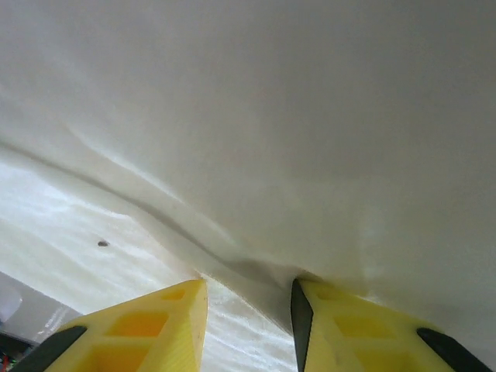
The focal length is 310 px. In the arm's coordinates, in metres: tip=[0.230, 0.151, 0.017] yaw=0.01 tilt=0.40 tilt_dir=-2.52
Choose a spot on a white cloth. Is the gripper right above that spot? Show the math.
White cloth: pixel (281, 139)
Spot straight below the gripper: (251, 292)
Error right in the picture ≈ 0.005 m
Error up in the picture ≈ 0.054 m
Picture right, in the arm's axes = (cos(yaw), sin(yaw)) = (cos(0.01), sin(0.01)) = (1.000, 0.010)
Picture up, in the arm's axes = (-sin(yaw), cos(yaw)) = (-0.010, 1.000)
Move = error right * picture right + error up * picture up = 0.005 * (1.000, 0.010) + 0.054 * (-0.010, 1.000) = (0.004, 0.054) m
Target = tip + move = (0.230, 0.151) + (0.004, 0.054) = (0.234, 0.205) m
Length of the move = sqrt(0.004^2 + 0.054^2) = 0.054 m
Lined up (within 0.02 m)? 0.054 >= 0.02, so no
